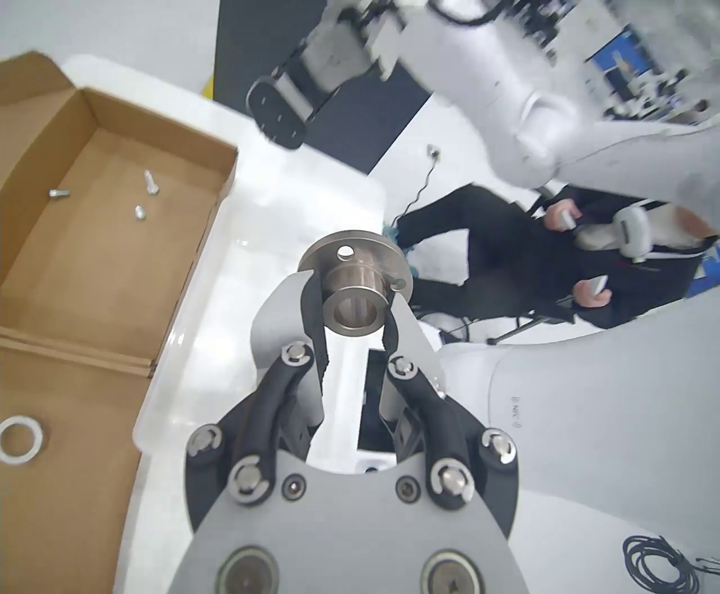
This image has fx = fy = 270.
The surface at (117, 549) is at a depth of 26.7 cm.
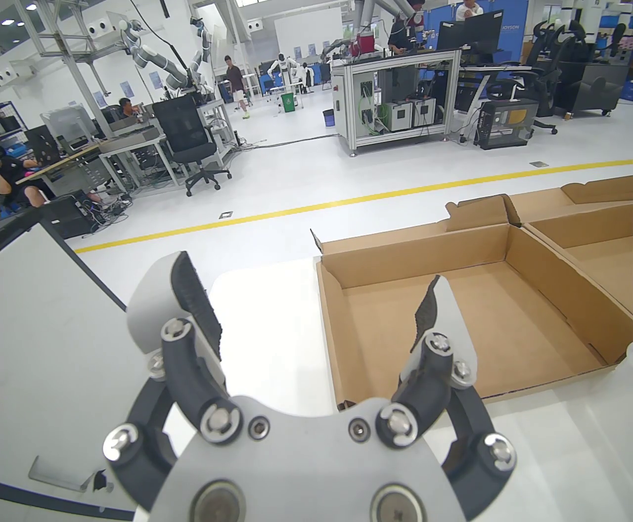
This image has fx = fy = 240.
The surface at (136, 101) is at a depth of 369.8 cm.
